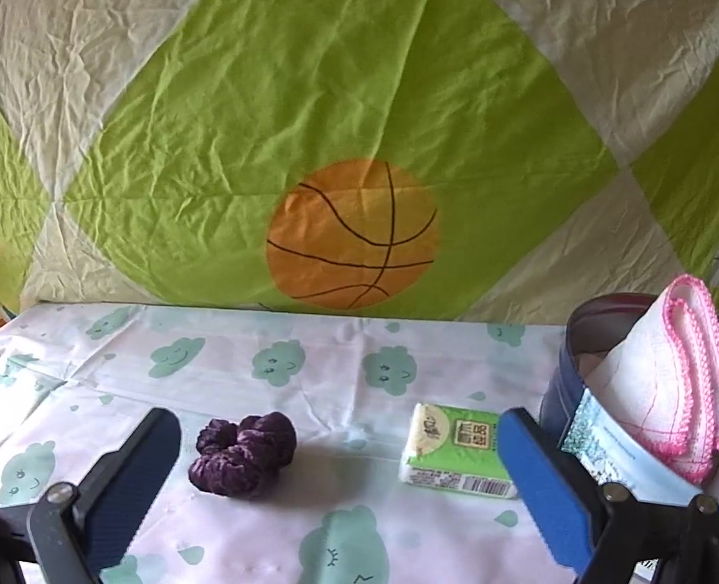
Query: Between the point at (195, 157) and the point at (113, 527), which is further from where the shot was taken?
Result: point at (195, 157)
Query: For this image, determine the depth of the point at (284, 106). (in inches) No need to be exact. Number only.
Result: 10
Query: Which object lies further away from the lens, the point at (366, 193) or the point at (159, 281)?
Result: point at (159, 281)
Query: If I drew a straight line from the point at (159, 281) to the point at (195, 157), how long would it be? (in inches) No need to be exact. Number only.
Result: 5
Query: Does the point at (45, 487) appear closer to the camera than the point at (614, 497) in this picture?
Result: no
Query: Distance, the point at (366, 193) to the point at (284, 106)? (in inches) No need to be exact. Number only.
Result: 4
